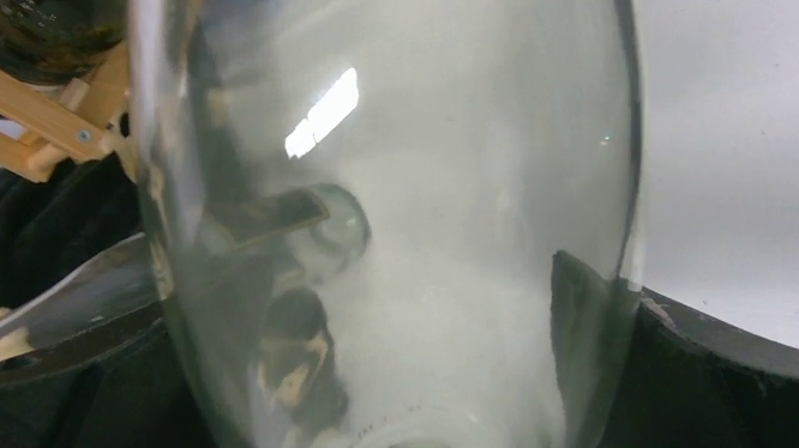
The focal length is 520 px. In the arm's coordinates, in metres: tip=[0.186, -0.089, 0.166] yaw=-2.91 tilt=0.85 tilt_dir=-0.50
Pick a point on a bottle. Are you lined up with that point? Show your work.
Bottle: pixel (37, 20)
Going straight down, the gripper lands at: (614, 151)
Error right in the picture ≈ -0.241 m
Error up in the picture ≈ 0.063 m
Picture right, in the arm's axes = (cos(yaw), sin(yaw)) = (cos(-2.91), sin(-2.91)) = (-0.973, -0.230)
Picture up, in the arm's axes = (-sin(yaw), cos(yaw)) = (0.230, -0.973)
Move = error right · picture right + error up · picture up = -0.241 · (-0.973, -0.230) + 0.063 · (0.230, -0.973) = (0.249, -0.006) m
Target = tip + move = (0.186, -0.089) + (0.249, -0.006) = (0.435, -0.095) m
Distance to move = √(0.249² + (-0.006)²) = 0.249 m
Lined up (within 0.02 m)? 0.249 ≥ 0.02, so no
